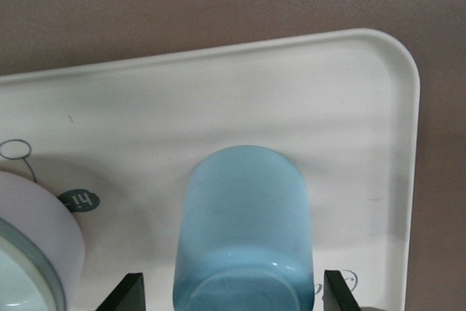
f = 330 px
1. From the camera, how far is the white bowl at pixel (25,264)? (Unit: centimetres) Round it. Tell me briefly.
Depth: 14cm.
2. distance left right from fingers to the white bowl? (Unit: centimetres) Round it. Answer in a sentence.
It's 9cm left.
3. gap between jaw tips and the light blue cup? (Unit: centimetres) Round it. Tell me briefly.
5cm, roughly.
